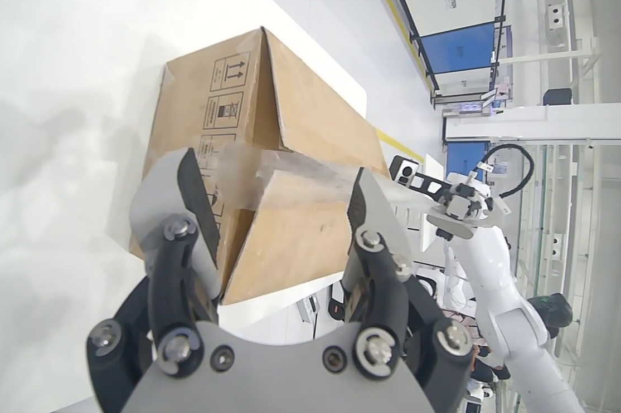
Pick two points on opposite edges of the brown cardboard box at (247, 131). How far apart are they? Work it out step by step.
Real span ~ 31.8 cm
Edge pixels: (198, 51), (333, 272)
Span in pixels = sqrt((333 - 198)**2 + (272 - 51)**2) = 259 px
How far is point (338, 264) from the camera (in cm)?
37.1
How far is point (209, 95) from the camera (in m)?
0.258
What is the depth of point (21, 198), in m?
0.225
